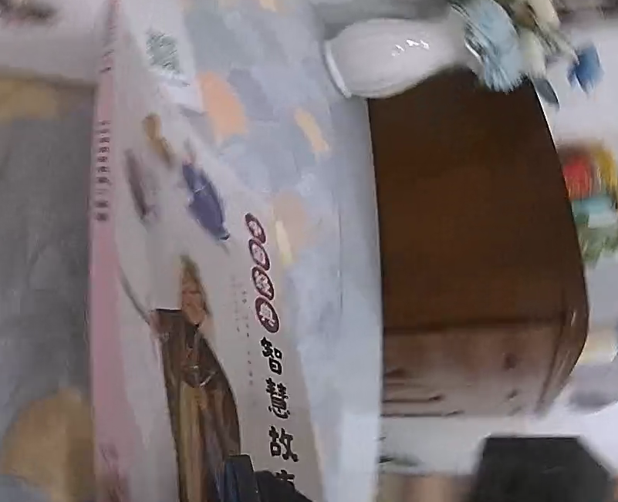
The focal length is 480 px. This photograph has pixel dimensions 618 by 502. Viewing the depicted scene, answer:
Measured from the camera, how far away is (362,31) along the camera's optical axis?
0.500m

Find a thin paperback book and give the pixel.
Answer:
(194, 335)

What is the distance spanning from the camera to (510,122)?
1.831 ft

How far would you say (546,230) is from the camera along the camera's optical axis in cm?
49.1

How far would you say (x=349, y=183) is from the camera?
506 millimetres

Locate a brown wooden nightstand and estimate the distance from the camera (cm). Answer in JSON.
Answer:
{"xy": [472, 234], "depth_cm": 53.0}

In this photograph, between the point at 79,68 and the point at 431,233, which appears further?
the point at 431,233

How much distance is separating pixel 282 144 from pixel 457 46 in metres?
0.268

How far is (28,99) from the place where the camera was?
0.507 feet

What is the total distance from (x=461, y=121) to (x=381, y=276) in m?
0.238

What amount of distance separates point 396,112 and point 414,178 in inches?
4.51

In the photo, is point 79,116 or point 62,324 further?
point 79,116

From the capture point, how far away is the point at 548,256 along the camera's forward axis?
480mm

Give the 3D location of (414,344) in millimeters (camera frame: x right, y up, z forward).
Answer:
(136, -111, 583)

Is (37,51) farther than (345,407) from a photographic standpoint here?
No

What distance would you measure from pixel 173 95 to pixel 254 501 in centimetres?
21.0

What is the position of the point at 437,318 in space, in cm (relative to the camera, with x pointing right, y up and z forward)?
(14.5, -6.9, 51.4)

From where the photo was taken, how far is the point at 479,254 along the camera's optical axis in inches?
20.37

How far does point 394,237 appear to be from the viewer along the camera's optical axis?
572mm
